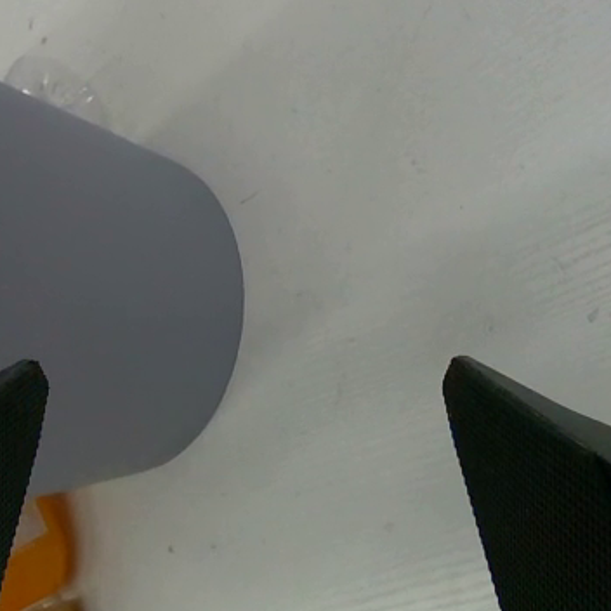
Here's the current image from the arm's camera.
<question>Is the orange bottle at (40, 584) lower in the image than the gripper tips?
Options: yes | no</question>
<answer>yes</answer>
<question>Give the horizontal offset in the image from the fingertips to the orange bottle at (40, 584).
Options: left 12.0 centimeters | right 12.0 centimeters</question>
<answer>left 12.0 centimeters</answer>
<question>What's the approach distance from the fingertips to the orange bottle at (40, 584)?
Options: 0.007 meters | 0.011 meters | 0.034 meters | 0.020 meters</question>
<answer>0.034 meters</answer>
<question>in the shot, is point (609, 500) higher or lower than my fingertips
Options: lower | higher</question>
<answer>lower</answer>
